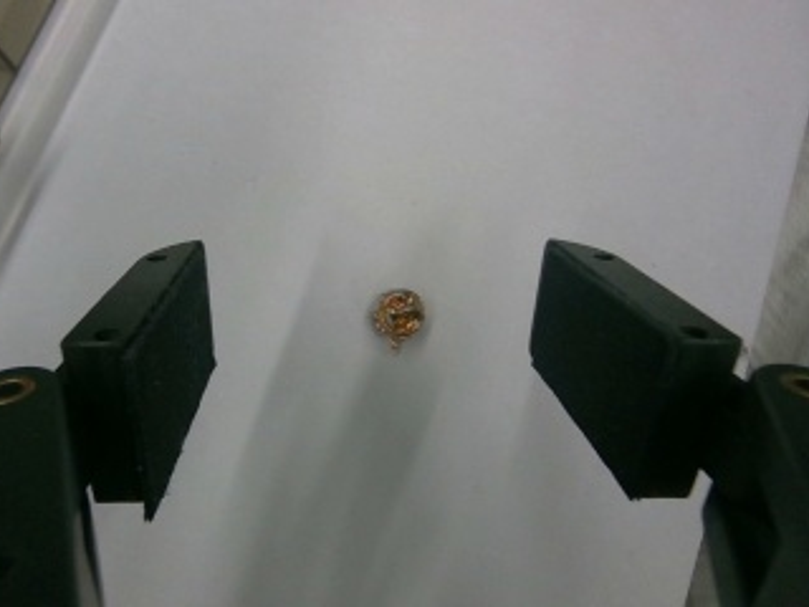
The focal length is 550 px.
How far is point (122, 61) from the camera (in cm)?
14.7
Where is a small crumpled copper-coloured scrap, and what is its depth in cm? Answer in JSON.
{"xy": [398, 314], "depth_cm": 14.0}
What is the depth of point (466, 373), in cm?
14.2
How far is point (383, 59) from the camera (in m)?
0.152
